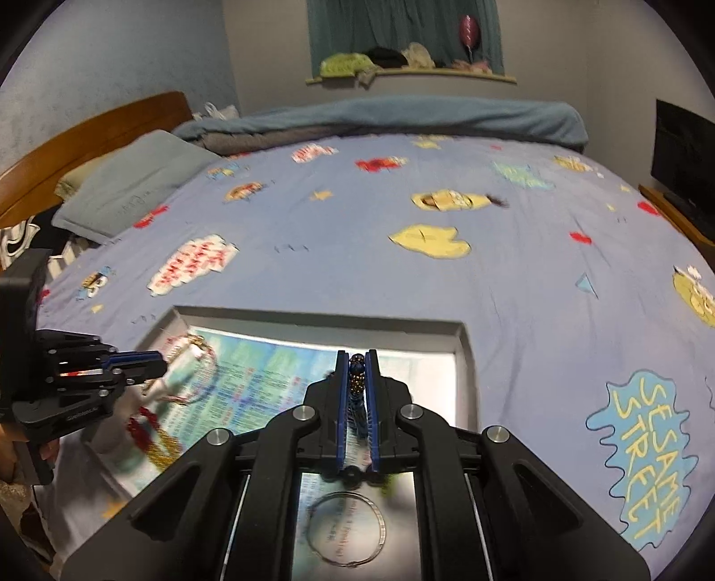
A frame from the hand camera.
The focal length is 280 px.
### Can you tell how far pixel 325,321 is from the camera? Report lengths in millimetres. Roughly is fine.
216 millimeters, roughly.

### How far into the scene is pixel 392,203, counting from the camera? Report lengths in millimetres. Roughly is fine.
Roughly 429 millimeters from the viewpoint.

### Check whether pixel 211,286 lies at a greater depth than pixel 271,104. Reply YES or NO.
NO

### Looking at this photo, is pixel 380,422 farther from the camera than pixel 284,100? Reply YES or NO.
NO

### How far is pixel 336,349 from where the picture was taken? Report lengths in millimetres. Roughly is fine.
223 millimeters, roughly.

### I need the actual distance from pixel 380,422 to pixel 336,349, not the on-screen one. Report lengths in millimetres. Roughly is fine.
Straight line: 151 millimeters.

